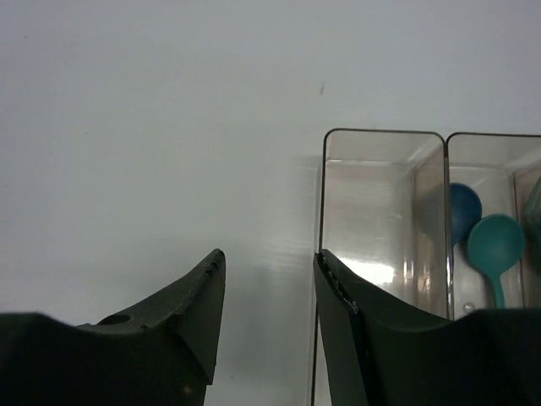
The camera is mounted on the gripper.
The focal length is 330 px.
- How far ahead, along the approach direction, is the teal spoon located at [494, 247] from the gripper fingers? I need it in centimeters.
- Roughly 5.3 centimeters ahead of the tips.
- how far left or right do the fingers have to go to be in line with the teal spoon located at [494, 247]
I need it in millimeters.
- Should be 162 millimeters to the right.
